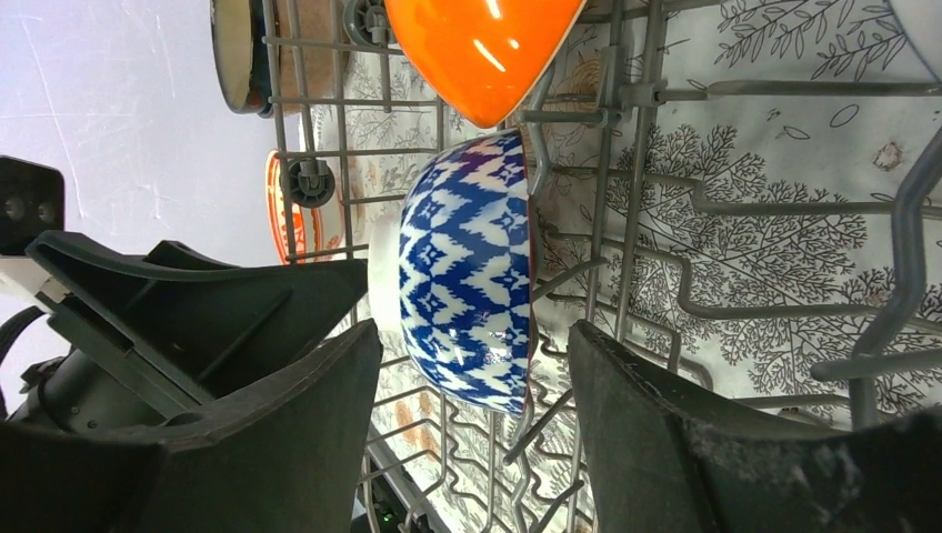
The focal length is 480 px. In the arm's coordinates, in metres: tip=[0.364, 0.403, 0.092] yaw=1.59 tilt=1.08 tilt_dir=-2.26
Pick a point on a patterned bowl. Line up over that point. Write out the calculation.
Patterned bowl: at (319, 222)
Going straight down, the gripper lands at: (474, 330)
Gap right in the picture: about -0.280 m
Gap up in the picture: about -0.007 m (as if seen from straight overhead; perspective puts the point's pixel above the landing spot)
Picture right, in the arm's axes = (cos(yaw), sin(yaw)) = (cos(1.59), sin(1.59)) = (-0.019, 1.000)
Picture up, in the arm's axes = (-sin(yaw), cos(yaw)) = (-1.000, -0.019)
Move = gap right * picture right + gap up * picture up = -0.280 * (-0.019, 1.000) + (-0.007) * (-1.000, -0.019) = (0.012, -0.280) m
Goal = tip + move = (0.364, 0.403) + (0.012, -0.280) = (0.376, 0.123) m
Distance to move = sqrt(0.012^2 + (-0.280)^2) = 0.280 m
Lined up to begin with (within 0.02 m)? 0.280 >= 0.02, so no
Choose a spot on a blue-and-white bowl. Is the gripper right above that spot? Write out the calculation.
Blue-and-white bowl: at (466, 265)
Going straight down, the gripper lands at: (474, 330)
Gap right in the picture: about -0.004 m
Gap up in the picture: about 0.020 m
Picture right, in the arm's axes = (cos(yaw), sin(yaw)) = (cos(1.59), sin(1.59)) = (-0.019, 1.000)
Picture up, in the arm's axes = (-sin(yaw), cos(yaw)) = (-1.000, -0.019)
Move = gap right * picture right + gap up * picture up = -0.004 * (-0.019, 1.000) + 0.020 * (-1.000, -0.019) = (-0.020, -0.004) m
Goal = tip + move = (0.364, 0.403) + (-0.020, -0.004) = (0.344, 0.399) m
Distance to move = sqrt((-0.020)^2 + (-0.004)^2) = 0.02040 m
Lined up (within 0.02 m)? 0.02040 >= 0.02, so no
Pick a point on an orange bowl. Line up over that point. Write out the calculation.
Orange bowl: at (479, 44)
Going straight down, the gripper lands at: (474, 330)
Gap right in the picture: about -0.008 m
Gap up in the picture: about 0.084 m
Picture right, in the arm's axes = (cos(yaw), sin(yaw)) = (cos(1.59), sin(1.59)) = (-0.019, 1.000)
Picture up, in the arm's axes = (-sin(yaw), cos(yaw)) = (-1.000, -0.019)
Move = gap right * picture right + gap up * picture up = -0.008 * (-0.019, 1.000) + 0.084 * (-1.000, -0.019) = (-0.084, -0.010) m
Goal = tip + move = (0.364, 0.403) + (-0.084, -0.010) = (0.280, 0.393) m
Distance to move = sqrt((-0.084)^2 + (-0.010)^2) = 0.085 m
Lined up to begin with (within 0.02 m)? 0.085 >= 0.02, so no
